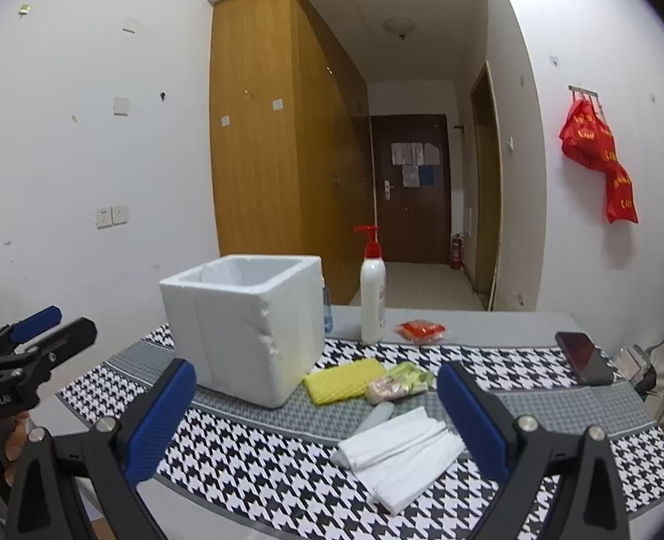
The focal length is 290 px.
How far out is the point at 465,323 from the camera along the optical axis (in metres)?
0.539

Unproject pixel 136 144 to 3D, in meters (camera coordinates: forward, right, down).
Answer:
(1.070, -0.927, -0.612)

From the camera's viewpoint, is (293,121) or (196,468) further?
(293,121)

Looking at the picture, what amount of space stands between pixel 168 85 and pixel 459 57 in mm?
2951

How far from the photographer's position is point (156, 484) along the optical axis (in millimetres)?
198

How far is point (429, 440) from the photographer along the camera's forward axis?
263mm

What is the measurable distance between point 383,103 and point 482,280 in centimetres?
264.0

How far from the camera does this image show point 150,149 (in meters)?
1.163

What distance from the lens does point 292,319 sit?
14.22 inches

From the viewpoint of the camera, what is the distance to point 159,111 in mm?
1170

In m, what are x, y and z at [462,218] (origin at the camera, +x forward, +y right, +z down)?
(3.578, 1.749, -0.688)

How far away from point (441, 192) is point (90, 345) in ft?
13.065

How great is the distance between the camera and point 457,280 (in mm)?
3140

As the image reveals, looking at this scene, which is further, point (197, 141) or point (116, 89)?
point (197, 141)

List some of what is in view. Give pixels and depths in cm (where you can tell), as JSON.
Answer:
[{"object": "yellow sponge", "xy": [344, 381], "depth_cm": 37.0}, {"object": "white foam box", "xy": [244, 330], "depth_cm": 31.3}, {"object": "small pink-and-green packet", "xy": [403, 380], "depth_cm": 34.6}, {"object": "red packet", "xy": [421, 332], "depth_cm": 47.8}, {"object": "dark phone", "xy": [584, 357]}, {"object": "houndstooth cloth", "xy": [296, 473], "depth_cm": 23.9}]

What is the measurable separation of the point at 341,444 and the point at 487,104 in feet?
9.683

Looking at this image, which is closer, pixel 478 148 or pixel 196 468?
pixel 196 468

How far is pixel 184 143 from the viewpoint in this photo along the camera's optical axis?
1382mm
